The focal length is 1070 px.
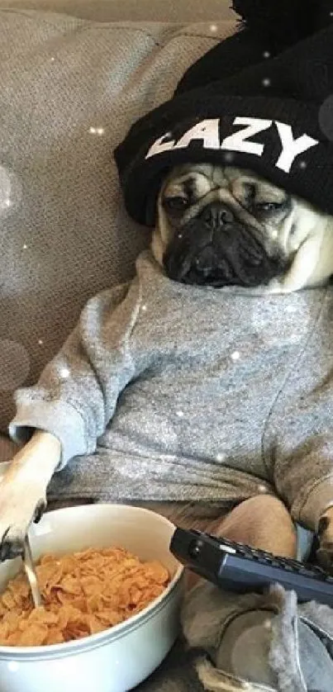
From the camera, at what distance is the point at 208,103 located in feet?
3.55

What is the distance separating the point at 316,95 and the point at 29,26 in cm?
55

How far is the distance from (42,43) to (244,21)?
327mm

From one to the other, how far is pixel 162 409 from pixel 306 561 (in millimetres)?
243

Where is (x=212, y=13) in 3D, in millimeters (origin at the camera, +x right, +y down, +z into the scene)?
(62, -448, 1438)

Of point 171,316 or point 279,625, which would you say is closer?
point 279,625

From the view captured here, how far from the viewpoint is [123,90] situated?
132 centimetres

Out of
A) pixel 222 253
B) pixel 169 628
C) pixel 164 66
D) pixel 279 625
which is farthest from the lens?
pixel 164 66

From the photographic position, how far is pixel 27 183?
1337mm

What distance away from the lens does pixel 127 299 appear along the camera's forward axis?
3.87ft

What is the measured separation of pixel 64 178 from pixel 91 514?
0.47m

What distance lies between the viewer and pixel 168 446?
1114 millimetres

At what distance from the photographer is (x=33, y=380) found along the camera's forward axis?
1319mm

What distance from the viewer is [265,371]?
1.09 metres

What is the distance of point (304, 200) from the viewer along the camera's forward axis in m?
1.08

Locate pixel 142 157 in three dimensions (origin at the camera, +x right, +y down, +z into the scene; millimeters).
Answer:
(-25, -200, 1131)

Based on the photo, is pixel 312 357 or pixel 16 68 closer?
pixel 312 357

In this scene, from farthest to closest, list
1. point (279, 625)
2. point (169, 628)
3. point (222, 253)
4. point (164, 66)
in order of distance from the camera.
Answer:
point (164, 66), point (222, 253), point (169, 628), point (279, 625)

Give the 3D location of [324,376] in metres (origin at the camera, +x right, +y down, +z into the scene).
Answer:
(0.16, 0.03, 1.07)

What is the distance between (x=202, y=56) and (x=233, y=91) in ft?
0.55

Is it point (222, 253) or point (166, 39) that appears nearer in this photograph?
point (222, 253)

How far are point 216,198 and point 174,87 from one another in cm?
25

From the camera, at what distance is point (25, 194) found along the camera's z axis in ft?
4.39
